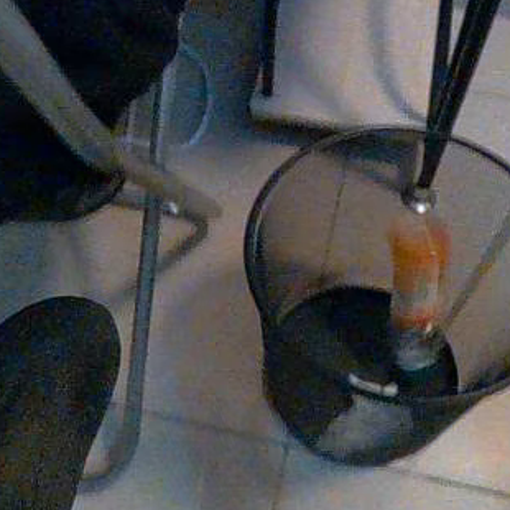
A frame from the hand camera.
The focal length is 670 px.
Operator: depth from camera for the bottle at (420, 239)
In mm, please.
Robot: I'd estimate 646 mm.
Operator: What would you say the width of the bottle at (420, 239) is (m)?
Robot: Approximately 0.050 m.
